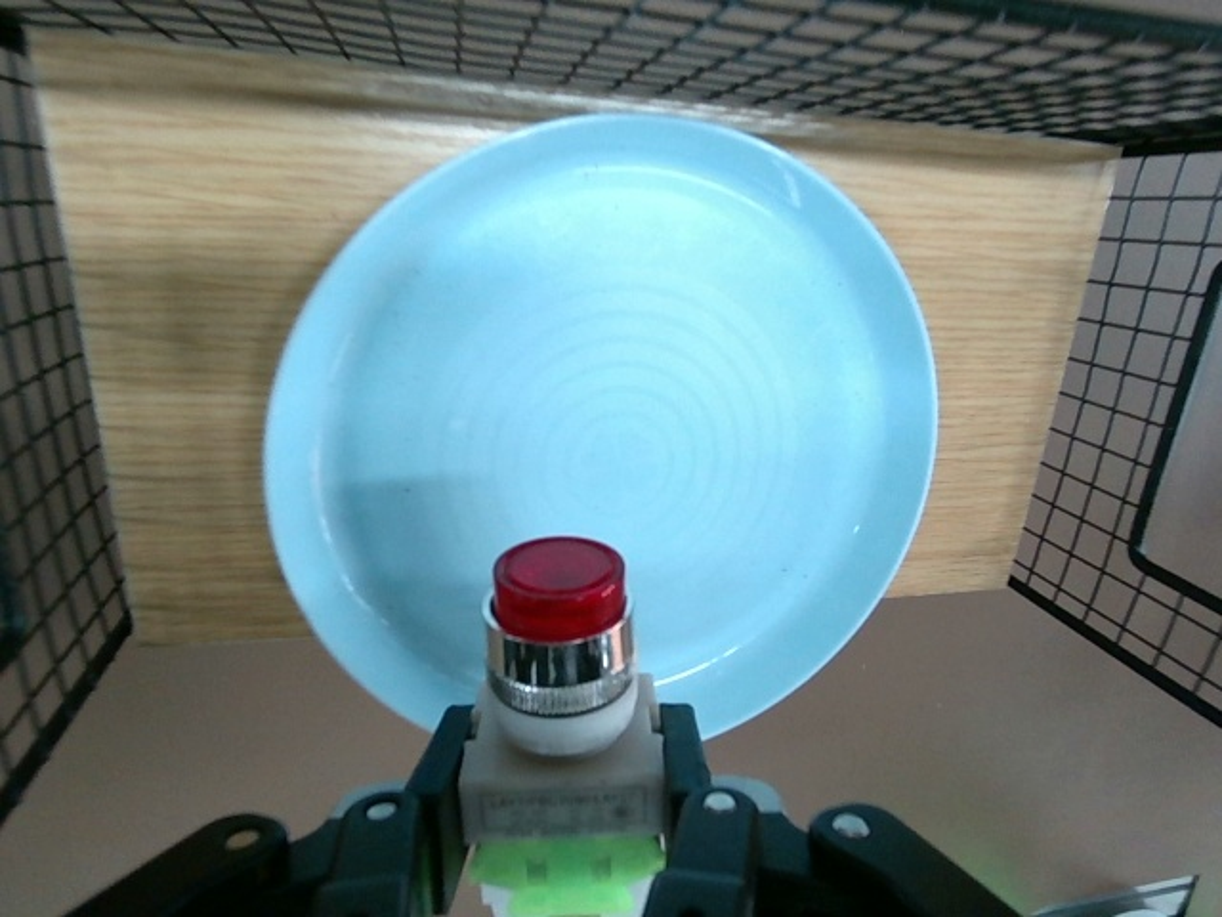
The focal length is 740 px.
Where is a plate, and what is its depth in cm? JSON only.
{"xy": [631, 383], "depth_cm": 21.7}
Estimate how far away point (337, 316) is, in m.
0.18
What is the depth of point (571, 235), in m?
0.20
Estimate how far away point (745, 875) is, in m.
0.09
